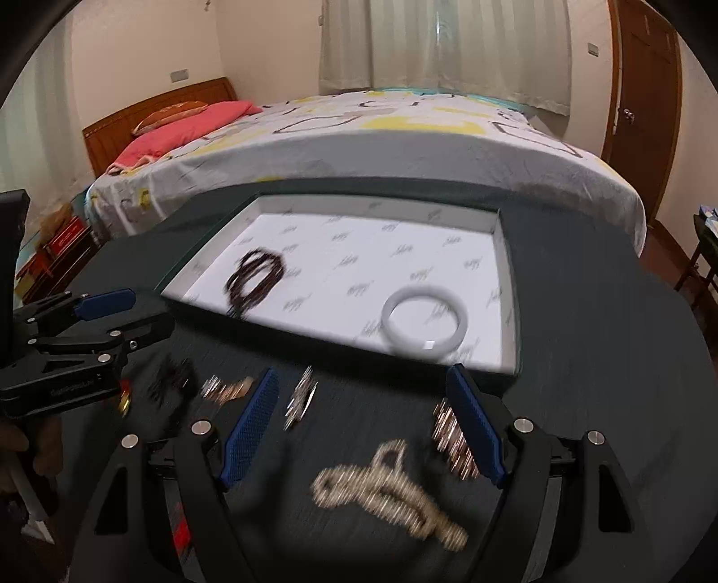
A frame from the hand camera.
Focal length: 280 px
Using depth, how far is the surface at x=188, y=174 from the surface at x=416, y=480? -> Approx. 81.6 cm.
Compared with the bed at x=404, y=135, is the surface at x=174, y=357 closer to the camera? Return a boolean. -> True
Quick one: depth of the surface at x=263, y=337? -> Approx. 19.7 cm.
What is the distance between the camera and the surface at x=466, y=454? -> Approx. 13.7 cm.
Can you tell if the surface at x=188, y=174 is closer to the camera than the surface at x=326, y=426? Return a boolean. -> False
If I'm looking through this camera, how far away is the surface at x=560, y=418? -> Approx. 14.5 cm.
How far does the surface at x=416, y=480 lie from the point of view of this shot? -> Approx. 13.5 cm.
